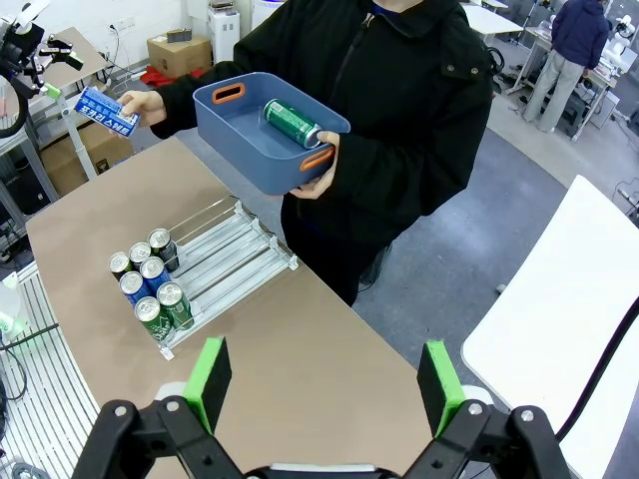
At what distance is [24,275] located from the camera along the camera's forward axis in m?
0.905

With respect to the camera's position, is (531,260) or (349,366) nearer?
(349,366)

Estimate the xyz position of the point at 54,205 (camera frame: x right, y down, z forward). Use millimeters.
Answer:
(-828, -137, 910)

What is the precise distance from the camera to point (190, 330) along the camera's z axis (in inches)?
29.33

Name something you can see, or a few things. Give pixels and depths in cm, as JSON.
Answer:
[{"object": "green can", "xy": [292, 122], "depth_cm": 68.0}, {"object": "blue bin", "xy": [241, 140], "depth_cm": 58.4}]

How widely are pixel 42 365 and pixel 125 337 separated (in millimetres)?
357

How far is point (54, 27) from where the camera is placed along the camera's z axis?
2.113 meters

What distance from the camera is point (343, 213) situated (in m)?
0.817

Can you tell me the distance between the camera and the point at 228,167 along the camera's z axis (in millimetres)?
2270

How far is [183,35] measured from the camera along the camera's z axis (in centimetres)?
262.2

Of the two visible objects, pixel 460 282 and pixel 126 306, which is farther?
pixel 460 282

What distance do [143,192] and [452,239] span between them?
69.84 inches

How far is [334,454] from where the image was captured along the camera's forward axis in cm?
63.0

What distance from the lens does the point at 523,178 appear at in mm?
2585

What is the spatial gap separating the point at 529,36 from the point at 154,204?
596.0cm

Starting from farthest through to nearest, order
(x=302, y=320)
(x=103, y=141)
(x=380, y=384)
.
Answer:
(x=103, y=141), (x=302, y=320), (x=380, y=384)

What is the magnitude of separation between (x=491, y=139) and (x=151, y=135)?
9.212ft

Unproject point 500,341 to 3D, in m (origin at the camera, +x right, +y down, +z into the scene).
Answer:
(0.459, 0.235, 0.811)
